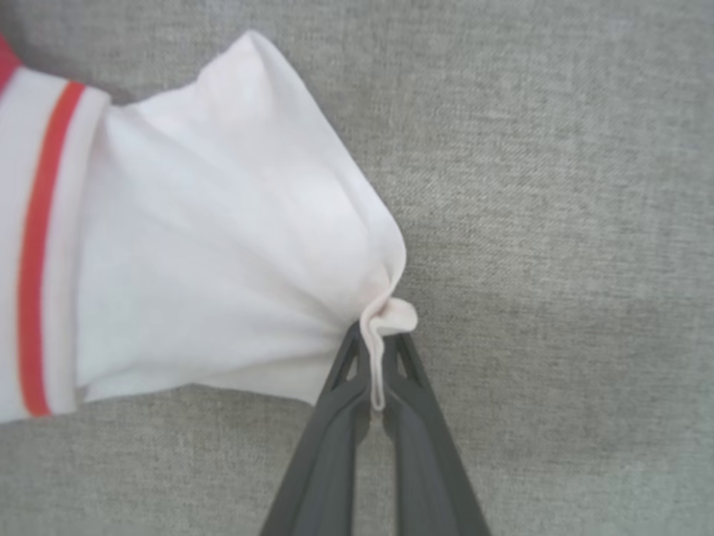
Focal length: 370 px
Query: Any idea how far the point at x=660, y=119 is from the point at x=153, y=101 (mm)?
Result: Around 128 mm
Query: Measure the straight-line distance from the point at x=547, y=176 to the point at x=123, y=344. I need it in mm.
Result: Around 111 mm
Query: Please tell me the depth of the point at x=547, y=176 as seen from the camera. I need it in mm.
Result: Around 94 mm
Query: Estimate the distance that separates the point at x=280, y=54 and the point at x=578, y=215. I need it in mm.
Result: Around 87 mm
